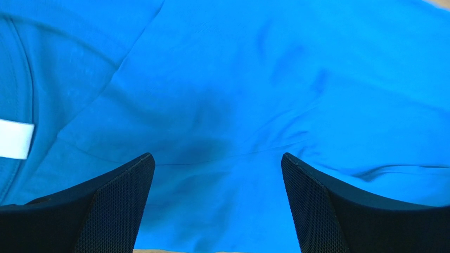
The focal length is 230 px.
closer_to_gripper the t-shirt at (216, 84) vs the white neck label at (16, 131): t-shirt
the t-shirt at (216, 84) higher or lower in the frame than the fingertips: higher
